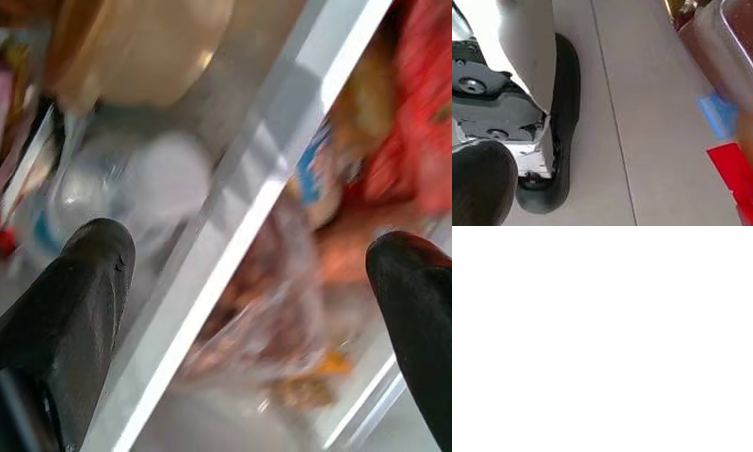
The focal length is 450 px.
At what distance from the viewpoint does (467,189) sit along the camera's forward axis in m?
0.08

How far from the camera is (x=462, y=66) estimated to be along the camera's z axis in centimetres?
23.9

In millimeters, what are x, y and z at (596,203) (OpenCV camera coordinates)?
(-7, 116, 569)

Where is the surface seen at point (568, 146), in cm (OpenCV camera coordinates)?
(-4.2, 4.2, 56.7)

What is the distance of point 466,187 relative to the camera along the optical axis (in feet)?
0.26

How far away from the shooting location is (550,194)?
1.818ft

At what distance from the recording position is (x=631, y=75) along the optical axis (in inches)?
22.52

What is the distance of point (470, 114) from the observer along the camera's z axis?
0.28m

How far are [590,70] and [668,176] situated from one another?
0.557ft

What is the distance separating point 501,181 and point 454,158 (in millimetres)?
14

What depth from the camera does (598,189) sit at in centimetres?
57.0

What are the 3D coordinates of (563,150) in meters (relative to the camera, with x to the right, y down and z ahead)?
(-0.048, 0.047, 0.559)

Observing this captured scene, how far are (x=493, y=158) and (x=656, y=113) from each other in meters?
0.48

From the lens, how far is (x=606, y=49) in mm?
577

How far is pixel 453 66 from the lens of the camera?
0.24 metres
